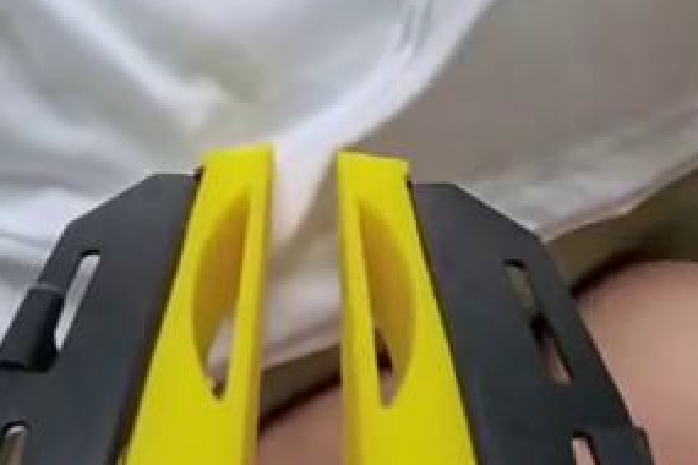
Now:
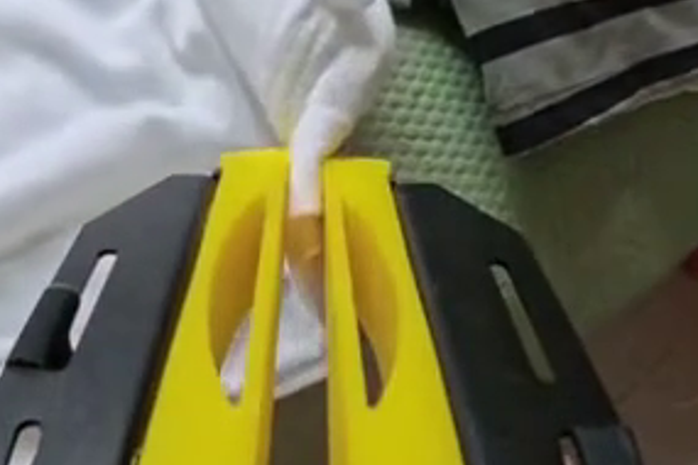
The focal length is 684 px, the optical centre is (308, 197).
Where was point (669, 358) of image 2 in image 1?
out of view
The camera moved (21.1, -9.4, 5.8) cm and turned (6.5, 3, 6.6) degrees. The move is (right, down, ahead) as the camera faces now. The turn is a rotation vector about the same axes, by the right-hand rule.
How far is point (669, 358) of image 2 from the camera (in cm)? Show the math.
In image 1: out of view, so can't triangulate
Depth by eye ≈ 95.3 cm
